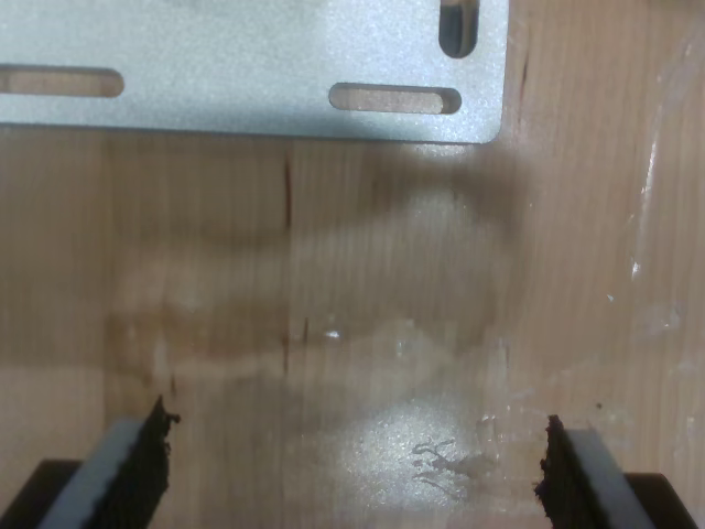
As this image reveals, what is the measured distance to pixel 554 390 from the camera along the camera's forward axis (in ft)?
0.633

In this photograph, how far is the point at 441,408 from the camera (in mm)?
190

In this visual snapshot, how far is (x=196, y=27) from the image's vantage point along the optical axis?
15.9 centimetres

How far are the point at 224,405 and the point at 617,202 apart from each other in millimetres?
120

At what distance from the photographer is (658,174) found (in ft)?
0.606

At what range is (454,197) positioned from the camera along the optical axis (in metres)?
0.179

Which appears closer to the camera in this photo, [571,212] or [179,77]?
[179,77]

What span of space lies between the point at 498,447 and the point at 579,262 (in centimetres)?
5.8

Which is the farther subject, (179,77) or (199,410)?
(199,410)

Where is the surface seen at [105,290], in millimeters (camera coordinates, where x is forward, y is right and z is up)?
(173, -65, -7)

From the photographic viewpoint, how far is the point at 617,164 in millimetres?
183

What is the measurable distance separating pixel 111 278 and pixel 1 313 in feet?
0.093

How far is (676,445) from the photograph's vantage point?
7.91 inches

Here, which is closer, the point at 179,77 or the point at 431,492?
the point at 179,77

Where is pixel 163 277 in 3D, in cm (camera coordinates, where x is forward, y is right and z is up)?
(17.4, -5.1, -0.4)

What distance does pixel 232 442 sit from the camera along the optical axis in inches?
7.24

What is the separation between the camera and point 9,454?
0.579 ft

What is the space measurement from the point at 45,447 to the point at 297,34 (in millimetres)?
125

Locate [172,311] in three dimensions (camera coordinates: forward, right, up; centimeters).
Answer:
(17.6, -4.9, -1.3)

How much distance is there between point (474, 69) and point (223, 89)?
6.2cm
